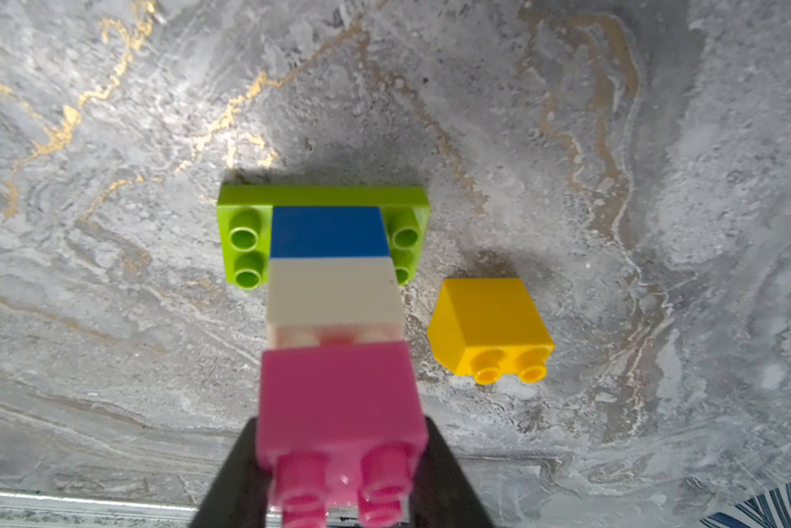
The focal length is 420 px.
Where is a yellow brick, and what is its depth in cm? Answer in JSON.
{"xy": [487, 332], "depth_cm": 14.3}
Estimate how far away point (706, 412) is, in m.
0.26
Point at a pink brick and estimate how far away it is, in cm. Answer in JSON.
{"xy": [343, 431], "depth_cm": 7.7}
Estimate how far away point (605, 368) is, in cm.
21.3
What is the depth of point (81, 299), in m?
0.15
